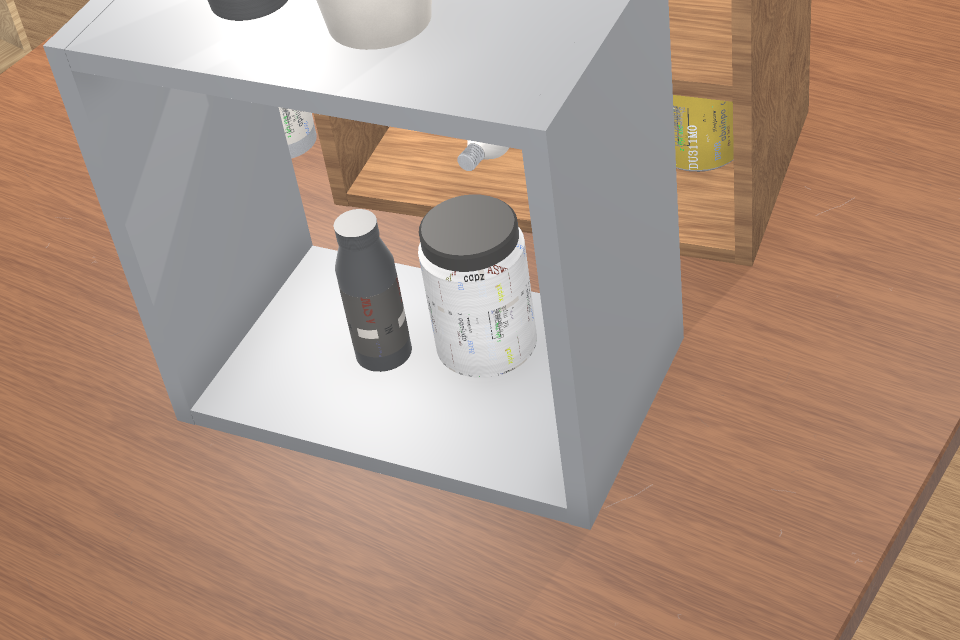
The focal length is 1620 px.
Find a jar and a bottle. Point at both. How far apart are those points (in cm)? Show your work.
Jar: pixel (477, 285), depth ≈ 109.9 cm
Bottle: pixel (370, 293), depth ≈ 113.3 cm
Gap in the image plane ≈ 7.5 cm
Depth gap = 113.3 - 109.9 = 3.4 cm
Distance = √(gap in the image plane² + depth gap²) = √(7.5² + 3.4²) = 8.2 cm
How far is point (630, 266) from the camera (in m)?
1.04
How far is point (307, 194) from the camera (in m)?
1.37
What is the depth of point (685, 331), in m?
1.20
